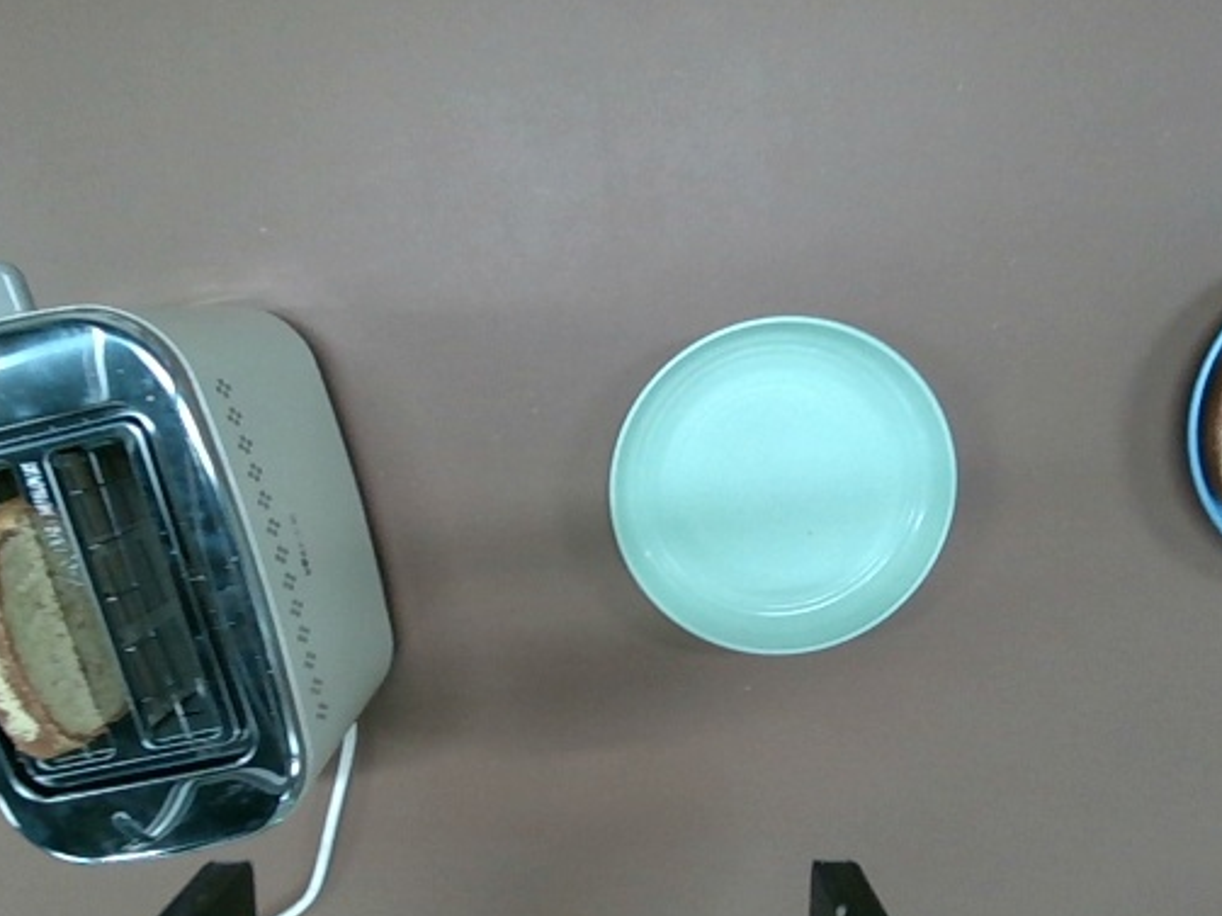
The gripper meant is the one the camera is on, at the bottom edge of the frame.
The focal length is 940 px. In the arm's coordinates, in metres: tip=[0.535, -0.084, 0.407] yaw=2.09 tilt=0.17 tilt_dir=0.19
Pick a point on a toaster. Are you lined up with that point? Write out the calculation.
Toaster: at (168, 436)
Going straight down, the gripper lands at: (616, 462)
Gap right in the picture ≈ -0.180 m
Gap up in the picture ≈ 0.044 m
Picture right, in the arm's axes = (cos(yaw), sin(yaw)) = (cos(2.09), sin(2.09)) = (-0.496, 0.868)
Picture up, in the arm's axes = (-sin(yaw), cos(yaw)) = (-0.868, -0.496)
Move = gap right · picture right + gap up · picture up = -0.180 · (-0.496, 0.868) + 0.044 · (-0.868, -0.496) = (0.051, -0.178) m
Target = tip + move = (0.535, -0.084) + (0.051, -0.178) = (0.586, -0.262) m
Distance to move = √(0.051² + (-0.178)²) = 0.185 m
Lined up (within 0.02 m)? 0.185 ≥ 0.02, so no
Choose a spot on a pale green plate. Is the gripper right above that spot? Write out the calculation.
Pale green plate: at (785, 455)
Going straight down, the gripper lands at: (616, 462)
Gap right in the picture ≈ 0.100 m
Gap up in the picture ≈ -0.001 m
Picture right, in the arm's axes = (cos(yaw), sin(yaw)) = (cos(2.09), sin(2.09)) = (-0.496, 0.868)
Picture up, in the arm's axes = (-sin(yaw), cos(yaw)) = (-0.868, -0.496)
Move = gap right · picture right + gap up · picture up = 0.100 · (-0.496, 0.868) + (-0.001) · (-0.868, -0.496) = (-0.049, 0.087) m
Target = tip + move = (0.535, -0.084) + (-0.049, 0.087) = (0.486, 0.003) m
Distance to move = √((-0.049)² + 0.087²) = 0.100 m
Lined up (within 0.02 m)? 0.100 ≥ 0.02, so no
